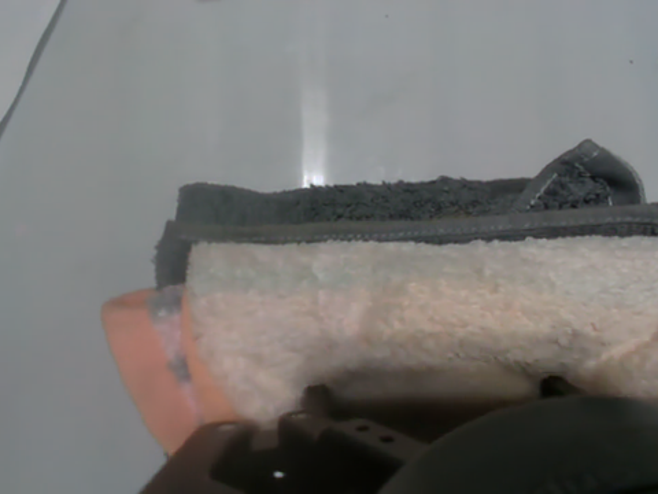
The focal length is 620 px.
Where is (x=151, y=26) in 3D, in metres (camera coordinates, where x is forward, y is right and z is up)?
(0.270, -0.077, 0.095)

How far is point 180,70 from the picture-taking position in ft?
0.878

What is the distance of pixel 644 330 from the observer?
15.1 cm

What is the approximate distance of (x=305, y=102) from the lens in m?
0.267

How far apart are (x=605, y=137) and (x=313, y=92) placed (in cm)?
12.6

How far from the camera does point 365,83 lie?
0.268 metres

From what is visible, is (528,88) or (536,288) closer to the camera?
(536,288)

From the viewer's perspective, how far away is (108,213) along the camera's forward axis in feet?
0.853

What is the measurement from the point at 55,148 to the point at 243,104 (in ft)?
0.267

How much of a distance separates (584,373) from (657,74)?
0.176 metres

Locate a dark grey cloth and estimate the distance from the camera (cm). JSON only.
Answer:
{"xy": [413, 206], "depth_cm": 22.2}

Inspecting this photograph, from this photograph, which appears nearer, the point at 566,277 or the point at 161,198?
the point at 566,277

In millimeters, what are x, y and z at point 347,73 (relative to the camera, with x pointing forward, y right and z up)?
(269, 8, 75)

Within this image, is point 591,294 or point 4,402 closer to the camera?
point 591,294

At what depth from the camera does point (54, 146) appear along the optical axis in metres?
0.263

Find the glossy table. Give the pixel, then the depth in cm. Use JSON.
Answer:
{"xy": [289, 96], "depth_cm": 26.7}

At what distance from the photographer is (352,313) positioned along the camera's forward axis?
156 millimetres

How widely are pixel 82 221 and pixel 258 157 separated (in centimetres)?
7.8

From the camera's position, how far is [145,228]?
259mm
